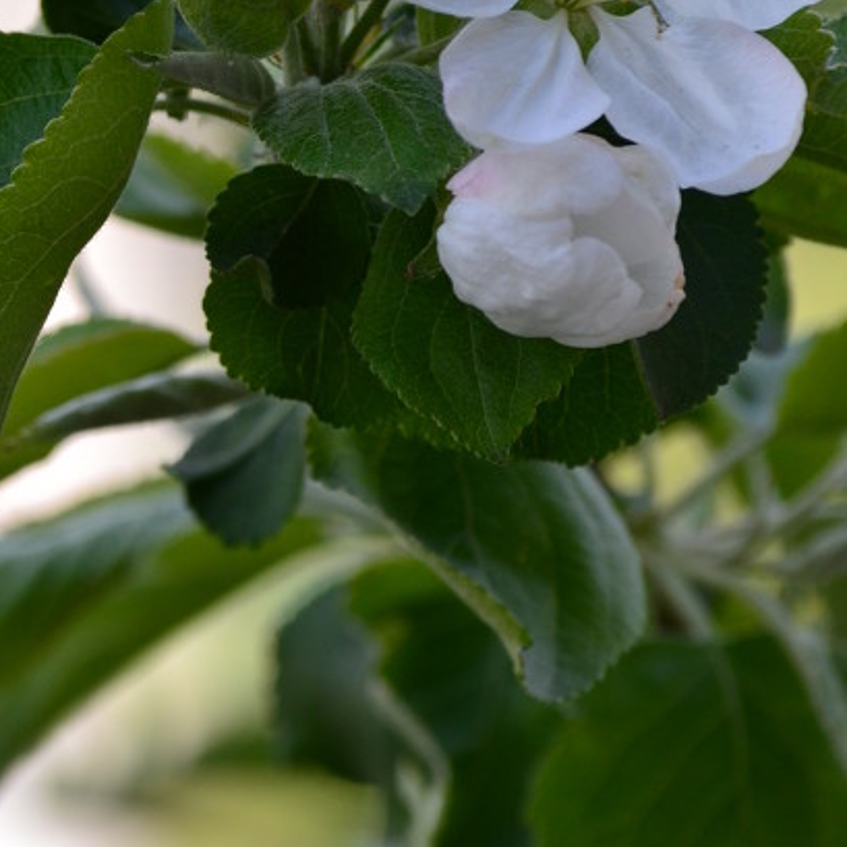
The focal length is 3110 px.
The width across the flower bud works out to 2.2 centimetres.
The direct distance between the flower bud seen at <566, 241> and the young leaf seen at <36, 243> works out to 5.0 centimetres.
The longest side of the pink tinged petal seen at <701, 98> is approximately 2.1 centimetres.
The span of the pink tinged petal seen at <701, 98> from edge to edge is 1.4 centimetres.
